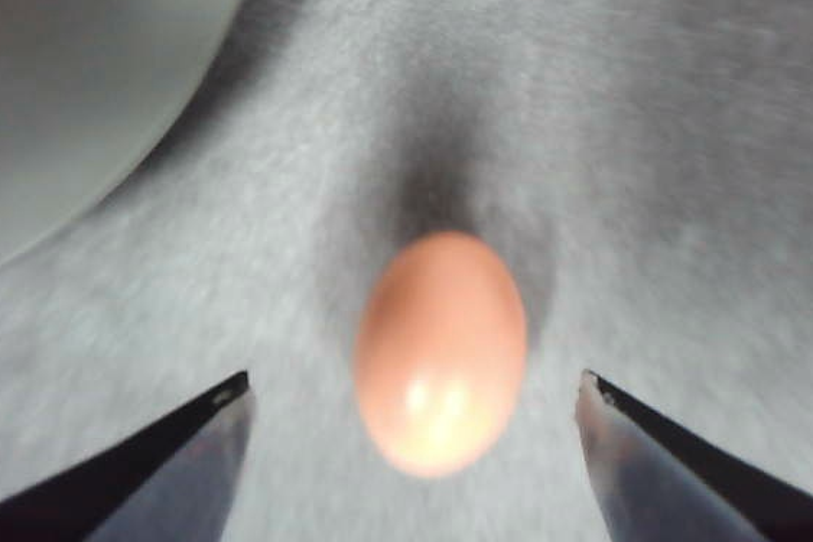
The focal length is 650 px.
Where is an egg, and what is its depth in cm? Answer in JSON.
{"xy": [444, 351], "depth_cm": 15.0}
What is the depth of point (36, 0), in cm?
15.7
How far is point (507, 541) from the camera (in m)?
0.19
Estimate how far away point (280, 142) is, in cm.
18.8
